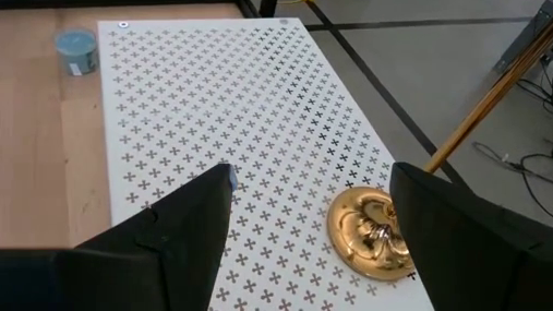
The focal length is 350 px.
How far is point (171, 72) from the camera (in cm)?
30.8
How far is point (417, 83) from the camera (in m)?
2.124
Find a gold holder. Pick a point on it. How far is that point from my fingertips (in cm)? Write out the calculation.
Where the fingertips would meet: at (311, 177), depth ≈ 10.9 cm
Gold holder: at (368, 241), depth ≈ 22.5 cm
Ahead = object depth - fingertip depth = 22.5 - 10.9 = 11.6 cm
Right of the fingertips ≈ 4.8 cm
Down from the fingertips ≈ 6.1 cm
Total distance = sqrt(ahead^2 + right^2 + down^2) = sqrt(11.6^2 + 4.8^2 + 6.1^2) = 14.0 cm
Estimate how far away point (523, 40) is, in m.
2.275
